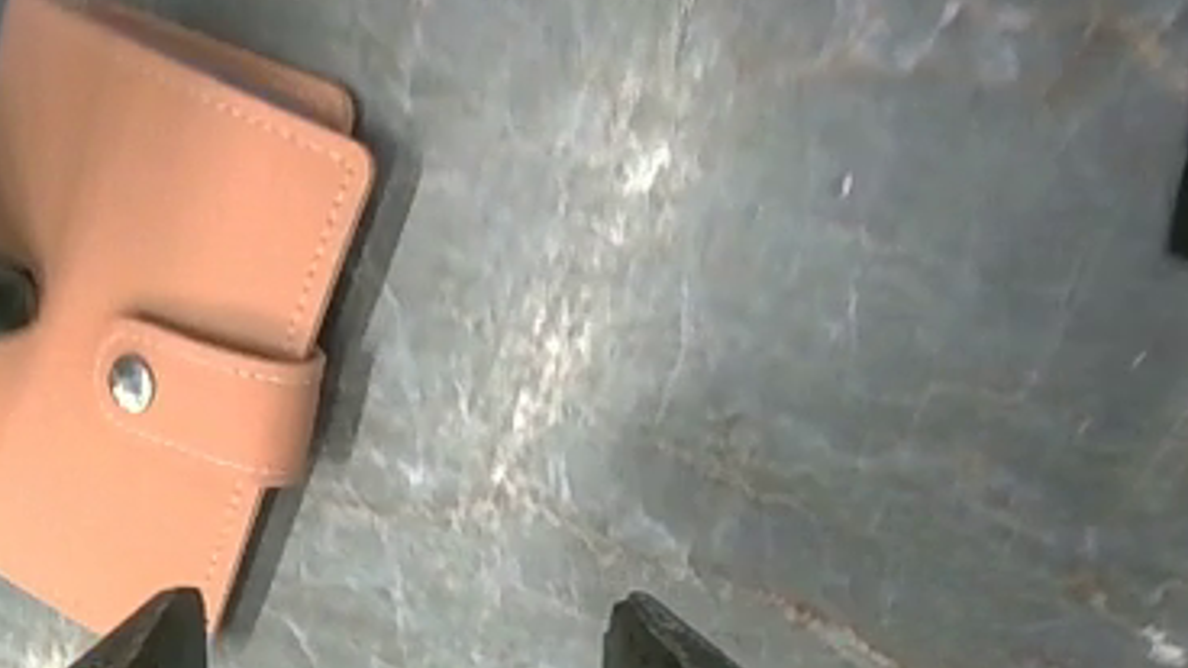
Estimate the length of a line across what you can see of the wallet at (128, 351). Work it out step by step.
Actual size ≈ 10.9 cm
Endpoints: (69, 615), (200, 36)
Size in pixels = √((200 − 69)² + (615 − 36)²) = 594 px
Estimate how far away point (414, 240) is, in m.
0.206
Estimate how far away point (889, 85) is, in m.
0.169
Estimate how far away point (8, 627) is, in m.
0.270
